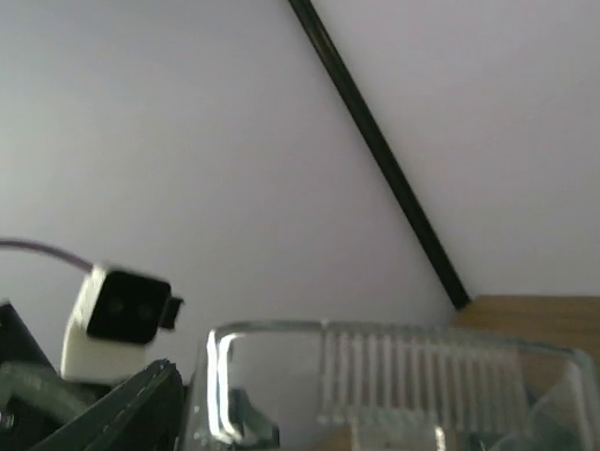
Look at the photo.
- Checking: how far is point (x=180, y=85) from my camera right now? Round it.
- ~79 cm
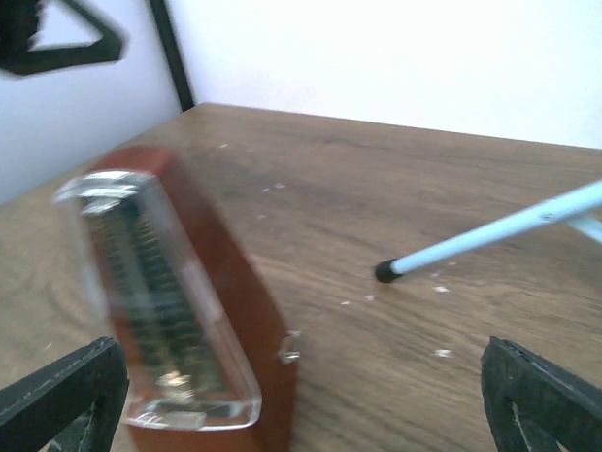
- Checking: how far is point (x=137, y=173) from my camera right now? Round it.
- ~15 cm
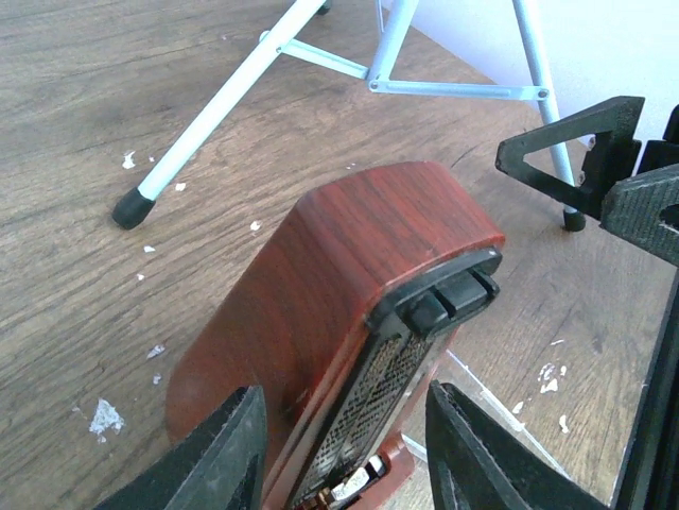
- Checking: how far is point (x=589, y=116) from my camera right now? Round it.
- ~21 cm
